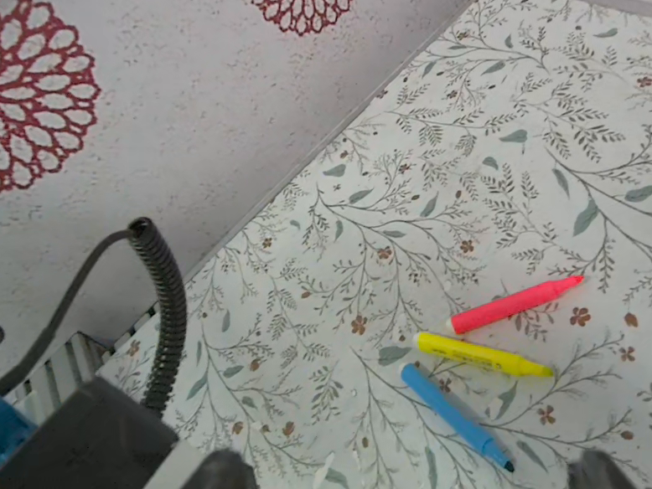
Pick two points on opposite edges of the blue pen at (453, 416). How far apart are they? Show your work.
True span ≈ 11.5 cm
Edge pixels: (402, 369), (513, 471)
Span in pixels = √((513 - 402)² + (471 - 369)²) = 151 px
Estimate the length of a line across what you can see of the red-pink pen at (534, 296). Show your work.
True span ≈ 11.9 cm
Edge pixels: (450, 327), (583, 279)
Span in pixels = √((583 - 450)² + (327 - 279)²) = 141 px
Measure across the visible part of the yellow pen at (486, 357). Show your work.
True span ≈ 11.6 cm
Edge pixels: (417, 339), (552, 374)
Span in pixels = √((552 - 417)² + (374 - 339)²) = 139 px
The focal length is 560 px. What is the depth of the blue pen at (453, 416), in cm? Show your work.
Distance from the camera = focal length × true span / span in pixels = 560 × 11.5 / 151 = 42.6 cm
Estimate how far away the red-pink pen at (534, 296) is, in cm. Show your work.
Distance from the camera = focal length × true span / span in pixels = 560 × 11.9 / 141 = 47.3 cm
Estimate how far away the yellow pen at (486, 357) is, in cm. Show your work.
Distance from the camera = focal length × true span / span in pixels = 560 × 11.6 / 139 = 46.7 cm
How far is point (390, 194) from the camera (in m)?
0.633
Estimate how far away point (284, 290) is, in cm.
60.6
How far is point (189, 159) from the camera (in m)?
0.710
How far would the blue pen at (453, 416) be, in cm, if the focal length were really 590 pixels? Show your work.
Distance from the camera = focal length × true span / span in pixels = 590 × 11.5 / 151 = 44.9 cm
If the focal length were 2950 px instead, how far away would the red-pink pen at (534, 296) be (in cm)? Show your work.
Distance from the camera = focal length × true span / span in pixels = 2950 × 11.9 / 141 = 249.0 cm
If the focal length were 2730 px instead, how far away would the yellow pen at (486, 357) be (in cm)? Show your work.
Distance from the camera = focal length × true span / span in pixels = 2730 × 11.6 / 139 = 227.8 cm
